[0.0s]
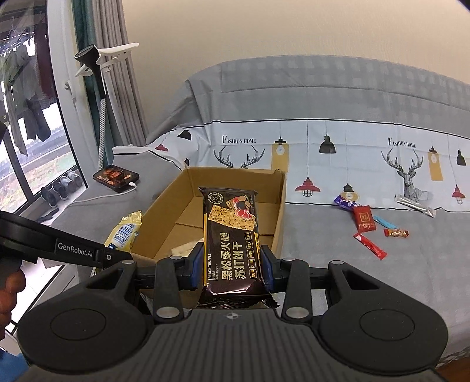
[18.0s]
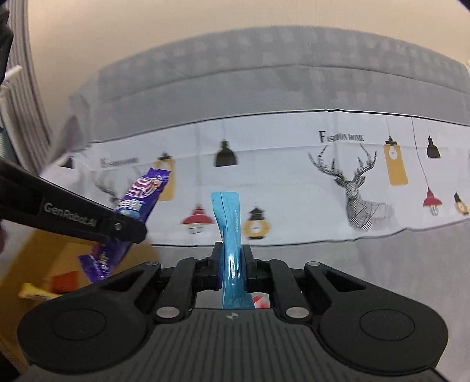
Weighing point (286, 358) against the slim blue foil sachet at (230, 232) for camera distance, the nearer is point (286, 358).
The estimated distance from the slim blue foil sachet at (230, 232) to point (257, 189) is 36 cm.
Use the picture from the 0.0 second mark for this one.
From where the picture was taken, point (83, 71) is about 72 cm away.
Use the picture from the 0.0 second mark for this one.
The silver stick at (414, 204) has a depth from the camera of 52 cm.
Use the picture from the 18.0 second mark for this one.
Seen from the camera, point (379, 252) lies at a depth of 36 cm.
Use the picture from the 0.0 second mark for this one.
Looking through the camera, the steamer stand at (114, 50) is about 64 cm away.
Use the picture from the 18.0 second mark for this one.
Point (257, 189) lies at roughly 50 cm from the camera.
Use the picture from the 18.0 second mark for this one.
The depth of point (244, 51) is 48 cm.
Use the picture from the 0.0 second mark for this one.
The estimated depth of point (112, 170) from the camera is 57 cm.
